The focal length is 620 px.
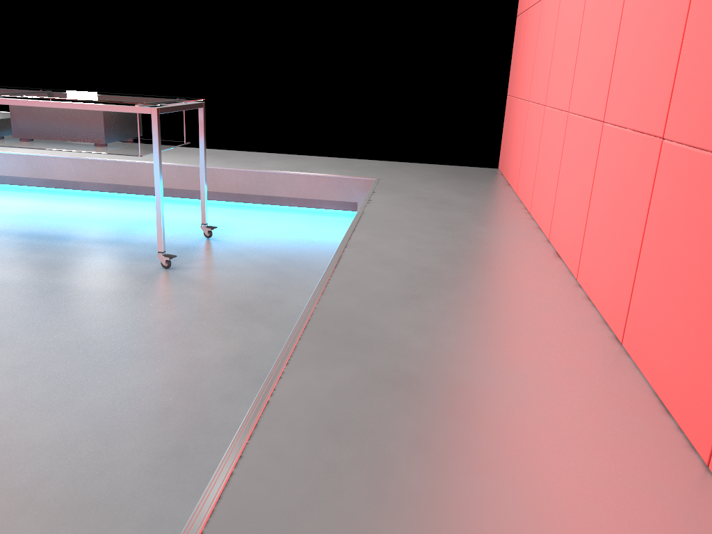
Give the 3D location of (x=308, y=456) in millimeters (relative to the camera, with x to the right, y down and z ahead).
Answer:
(-78, 312, 1016)

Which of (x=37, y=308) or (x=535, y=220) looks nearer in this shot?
(x=37, y=308)

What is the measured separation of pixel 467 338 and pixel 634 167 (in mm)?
595

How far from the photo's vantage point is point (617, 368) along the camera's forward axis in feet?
4.57

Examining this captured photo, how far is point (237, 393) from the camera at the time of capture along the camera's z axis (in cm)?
169

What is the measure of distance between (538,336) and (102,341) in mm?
1329

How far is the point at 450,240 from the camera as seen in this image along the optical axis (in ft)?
7.84

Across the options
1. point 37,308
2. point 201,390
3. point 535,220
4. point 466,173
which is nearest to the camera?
point 201,390

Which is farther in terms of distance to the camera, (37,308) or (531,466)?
(37,308)

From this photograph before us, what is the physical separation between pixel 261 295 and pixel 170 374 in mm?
697

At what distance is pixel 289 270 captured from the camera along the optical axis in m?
2.74

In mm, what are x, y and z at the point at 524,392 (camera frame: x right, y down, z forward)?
(345, 257, 1263)

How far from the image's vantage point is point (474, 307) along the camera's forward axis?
1711 millimetres

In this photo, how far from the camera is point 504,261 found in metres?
2.16

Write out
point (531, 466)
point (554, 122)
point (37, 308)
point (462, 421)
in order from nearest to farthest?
point (531, 466) → point (462, 421) → point (37, 308) → point (554, 122)

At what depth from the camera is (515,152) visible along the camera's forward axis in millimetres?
3583

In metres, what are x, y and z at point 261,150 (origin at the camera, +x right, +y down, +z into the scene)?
(-0.69, -0.85, 4.51)

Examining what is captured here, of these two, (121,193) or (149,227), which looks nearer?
(149,227)

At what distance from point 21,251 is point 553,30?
2.59 m

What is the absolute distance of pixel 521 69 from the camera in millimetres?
3620

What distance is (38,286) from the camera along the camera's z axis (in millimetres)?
2382

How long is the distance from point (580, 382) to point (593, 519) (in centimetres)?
45

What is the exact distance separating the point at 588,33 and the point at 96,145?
204 centimetres
